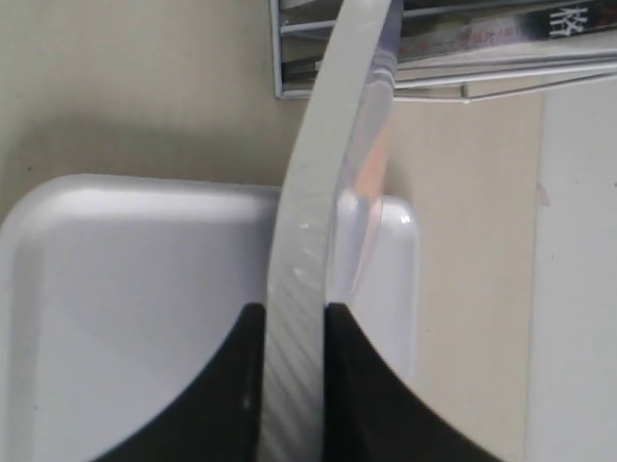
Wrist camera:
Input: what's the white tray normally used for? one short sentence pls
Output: it's normally used for holding or carrying things.
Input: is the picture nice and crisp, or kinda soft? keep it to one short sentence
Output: it's kinda soft, especially on the pale curved thing up close.
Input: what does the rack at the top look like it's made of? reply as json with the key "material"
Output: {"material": "metal"}
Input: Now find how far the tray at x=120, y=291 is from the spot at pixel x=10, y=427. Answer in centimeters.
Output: Approximately 6.6 centimetres.
